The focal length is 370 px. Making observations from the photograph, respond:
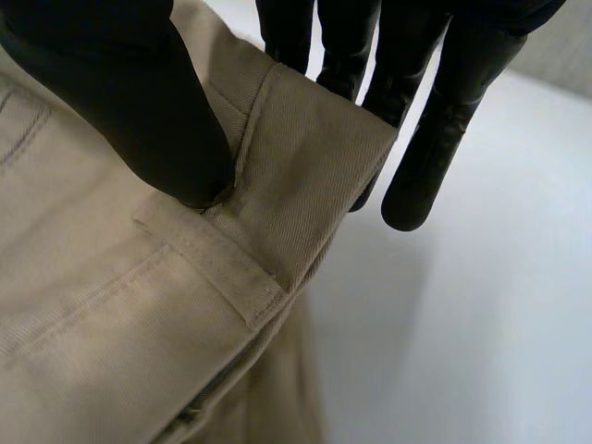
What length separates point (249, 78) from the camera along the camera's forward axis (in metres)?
0.110

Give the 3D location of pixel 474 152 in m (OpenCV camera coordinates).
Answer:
(0.145, -0.053, 0.290)

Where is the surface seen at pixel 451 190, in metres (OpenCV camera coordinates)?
(0.107, -0.019, 0.244)

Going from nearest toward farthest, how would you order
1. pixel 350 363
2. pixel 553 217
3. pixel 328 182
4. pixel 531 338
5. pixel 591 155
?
pixel 328 182
pixel 350 363
pixel 531 338
pixel 553 217
pixel 591 155

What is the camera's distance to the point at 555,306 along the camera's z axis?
18.5cm

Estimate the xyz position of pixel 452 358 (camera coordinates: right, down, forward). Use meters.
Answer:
(0.068, 0.059, 0.154)

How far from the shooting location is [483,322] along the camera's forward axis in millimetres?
170

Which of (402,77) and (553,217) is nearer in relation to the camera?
(402,77)

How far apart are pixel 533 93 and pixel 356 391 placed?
1.494 ft

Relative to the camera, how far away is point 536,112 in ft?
1.263

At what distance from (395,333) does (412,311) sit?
16 millimetres

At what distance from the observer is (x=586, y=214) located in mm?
253

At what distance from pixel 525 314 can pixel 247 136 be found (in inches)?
6.39

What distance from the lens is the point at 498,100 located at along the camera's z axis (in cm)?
39.3

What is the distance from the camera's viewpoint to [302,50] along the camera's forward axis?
14.3cm

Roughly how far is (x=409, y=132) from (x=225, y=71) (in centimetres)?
21.4

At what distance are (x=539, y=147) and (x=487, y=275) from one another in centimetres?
19.4

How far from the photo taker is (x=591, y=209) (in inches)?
10.15

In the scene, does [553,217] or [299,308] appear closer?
[299,308]

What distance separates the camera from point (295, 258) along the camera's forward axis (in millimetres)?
103

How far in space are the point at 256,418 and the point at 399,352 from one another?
0.064m

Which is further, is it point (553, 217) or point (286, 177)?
point (553, 217)

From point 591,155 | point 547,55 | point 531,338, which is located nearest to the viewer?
point 531,338
